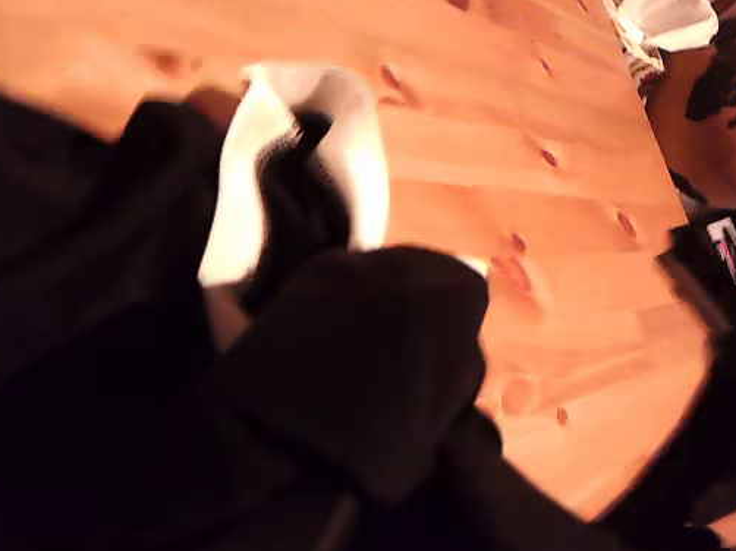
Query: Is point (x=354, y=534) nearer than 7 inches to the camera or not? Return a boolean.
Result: True
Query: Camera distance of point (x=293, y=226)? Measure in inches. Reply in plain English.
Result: Point (x=293, y=226) sits 9.9 inches from the camera.
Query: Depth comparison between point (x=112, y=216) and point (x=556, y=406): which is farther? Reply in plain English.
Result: From the camera's viewpoint, the farther of point (x=112, y=216) and point (x=556, y=406) is point (x=556, y=406).
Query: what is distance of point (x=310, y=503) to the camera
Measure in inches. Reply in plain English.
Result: The distance between the lens and point (x=310, y=503) is 3.7 inches.
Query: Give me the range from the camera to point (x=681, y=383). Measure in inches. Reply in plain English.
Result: The z-distance from the camera to point (x=681, y=383) is 20.3 inches.
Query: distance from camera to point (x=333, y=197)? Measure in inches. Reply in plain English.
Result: Point (x=333, y=197) is at a depth of 10.5 inches.
